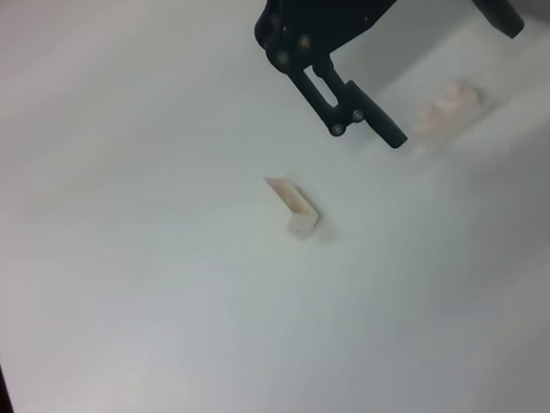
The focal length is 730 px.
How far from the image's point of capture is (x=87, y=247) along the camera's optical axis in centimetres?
40.8

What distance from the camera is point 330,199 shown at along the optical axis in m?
0.343

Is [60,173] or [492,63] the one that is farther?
[60,173]

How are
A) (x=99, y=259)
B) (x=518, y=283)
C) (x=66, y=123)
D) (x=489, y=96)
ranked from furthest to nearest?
(x=66, y=123) > (x=99, y=259) > (x=489, y=96) > (x=518, y=283)

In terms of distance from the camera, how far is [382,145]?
34.6 cm

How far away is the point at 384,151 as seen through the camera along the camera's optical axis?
1.127ft

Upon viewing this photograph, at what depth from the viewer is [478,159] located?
0.317 metres

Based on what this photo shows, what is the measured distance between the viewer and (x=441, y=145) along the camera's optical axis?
33.0cm

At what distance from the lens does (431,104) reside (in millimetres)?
341

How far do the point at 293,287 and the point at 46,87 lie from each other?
11.14 inches

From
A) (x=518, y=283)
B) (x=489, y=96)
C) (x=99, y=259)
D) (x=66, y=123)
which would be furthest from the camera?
(x=66, y=123)

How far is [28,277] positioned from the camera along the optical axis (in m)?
0.419

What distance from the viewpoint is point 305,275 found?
1.072 ft

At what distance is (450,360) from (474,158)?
3.67 inches

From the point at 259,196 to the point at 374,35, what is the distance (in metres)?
0.108

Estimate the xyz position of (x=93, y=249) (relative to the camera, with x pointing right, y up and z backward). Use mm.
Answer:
(-100, -24, -405)

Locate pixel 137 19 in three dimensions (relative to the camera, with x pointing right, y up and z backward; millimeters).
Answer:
(-95, 129, -511)

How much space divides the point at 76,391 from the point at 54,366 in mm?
24

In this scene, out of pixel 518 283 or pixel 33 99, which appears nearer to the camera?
pixel 518 283

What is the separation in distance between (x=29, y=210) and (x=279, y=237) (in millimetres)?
187

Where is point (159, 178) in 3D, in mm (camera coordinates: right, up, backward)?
(-65, 15, -410)

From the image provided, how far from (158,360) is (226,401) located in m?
0.046

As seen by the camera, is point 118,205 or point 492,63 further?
point 118,205
